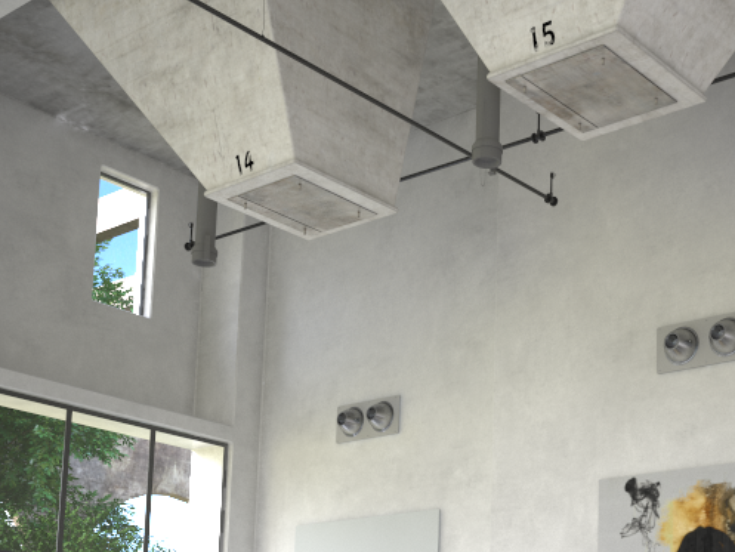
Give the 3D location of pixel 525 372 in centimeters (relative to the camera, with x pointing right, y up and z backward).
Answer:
(164, -98, -1353)

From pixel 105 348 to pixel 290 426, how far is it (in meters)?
2.42

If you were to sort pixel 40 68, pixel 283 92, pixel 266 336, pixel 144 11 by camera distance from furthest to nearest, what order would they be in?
pixel 266 336
pixel 40 68
pixel 144 11
pixel 283 92

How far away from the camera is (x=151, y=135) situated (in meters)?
17.1

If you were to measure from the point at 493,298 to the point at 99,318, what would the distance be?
4.99 meters

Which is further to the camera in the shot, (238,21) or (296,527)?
(296,527)

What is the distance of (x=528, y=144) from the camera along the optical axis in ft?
47.2

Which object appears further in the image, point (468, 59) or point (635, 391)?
point (468, 59)

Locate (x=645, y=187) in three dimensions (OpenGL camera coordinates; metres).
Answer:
(2.76, 0.88, -13.14)

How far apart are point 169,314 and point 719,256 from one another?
25.4 feet

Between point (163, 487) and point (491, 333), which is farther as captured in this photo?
point (163, 487)

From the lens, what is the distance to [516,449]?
13.3 m

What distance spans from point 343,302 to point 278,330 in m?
1.18

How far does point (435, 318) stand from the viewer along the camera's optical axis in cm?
1528

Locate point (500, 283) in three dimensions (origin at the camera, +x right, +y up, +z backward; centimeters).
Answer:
(142, -7, -1412)

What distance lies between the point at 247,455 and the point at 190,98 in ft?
20.4

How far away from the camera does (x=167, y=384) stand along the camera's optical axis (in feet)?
55.8

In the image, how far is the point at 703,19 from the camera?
9375 mm

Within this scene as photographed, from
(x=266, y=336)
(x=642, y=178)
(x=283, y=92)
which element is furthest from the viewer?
(x=266, y=336)

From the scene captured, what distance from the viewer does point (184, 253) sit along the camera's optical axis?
1772 cm

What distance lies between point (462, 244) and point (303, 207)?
4.05m

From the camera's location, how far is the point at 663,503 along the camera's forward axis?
1187 cm

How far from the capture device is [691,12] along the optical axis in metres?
9.28
